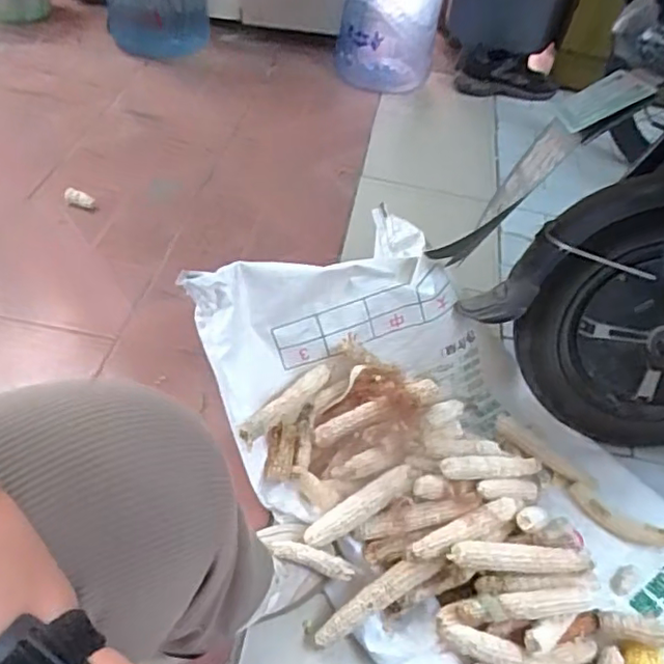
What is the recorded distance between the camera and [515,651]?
0.651 metres

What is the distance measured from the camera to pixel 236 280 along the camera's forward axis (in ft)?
2.619

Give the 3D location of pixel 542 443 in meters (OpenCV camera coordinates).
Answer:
(0.304, 0.161, 0.912)

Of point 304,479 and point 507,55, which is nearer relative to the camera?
point 304,479

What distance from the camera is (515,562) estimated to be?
27.00 inches

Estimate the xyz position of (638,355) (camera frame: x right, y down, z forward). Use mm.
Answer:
(416, 32, 856)

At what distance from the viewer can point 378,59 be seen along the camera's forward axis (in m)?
1.551

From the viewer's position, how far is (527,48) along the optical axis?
5.551 ft

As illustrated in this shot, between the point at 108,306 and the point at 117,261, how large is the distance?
99mm

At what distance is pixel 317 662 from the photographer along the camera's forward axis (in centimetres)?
69.7

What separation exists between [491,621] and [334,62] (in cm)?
141.1

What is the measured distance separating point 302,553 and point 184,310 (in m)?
0.483

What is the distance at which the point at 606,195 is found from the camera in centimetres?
80.3

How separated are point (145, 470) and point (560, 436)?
71.4 centimetres

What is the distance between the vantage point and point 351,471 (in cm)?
75.3

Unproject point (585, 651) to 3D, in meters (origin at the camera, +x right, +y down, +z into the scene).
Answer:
(0.292, 0.367, 0.726)

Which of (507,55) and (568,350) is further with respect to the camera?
(507,55)

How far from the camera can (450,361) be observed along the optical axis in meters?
0.931

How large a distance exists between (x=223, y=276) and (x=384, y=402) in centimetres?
25.5

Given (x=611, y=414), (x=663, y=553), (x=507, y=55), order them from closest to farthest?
(x=663, y=553), (x=611, y=414), (x=507, y=55)

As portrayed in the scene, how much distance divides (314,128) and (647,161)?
757 mm

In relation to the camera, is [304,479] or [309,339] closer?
[304,479]

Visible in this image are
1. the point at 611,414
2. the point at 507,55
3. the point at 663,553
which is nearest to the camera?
the point at 663,553
